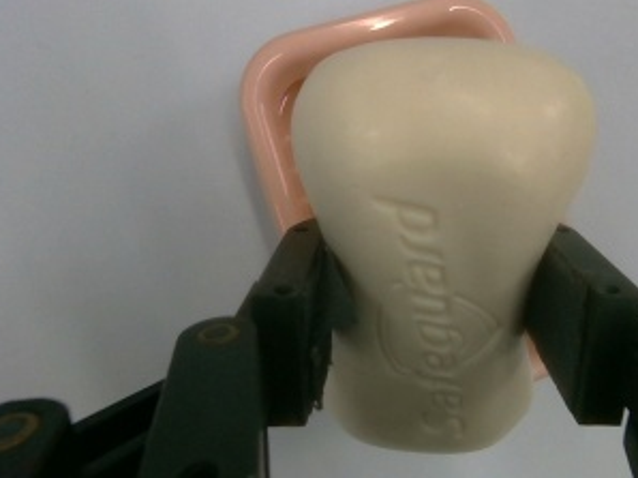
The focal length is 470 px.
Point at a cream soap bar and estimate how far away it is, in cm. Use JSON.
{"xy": [444, 123], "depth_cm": 7.4}
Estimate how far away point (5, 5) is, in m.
0.150
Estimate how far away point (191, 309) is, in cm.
16.6
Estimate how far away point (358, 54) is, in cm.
8.2
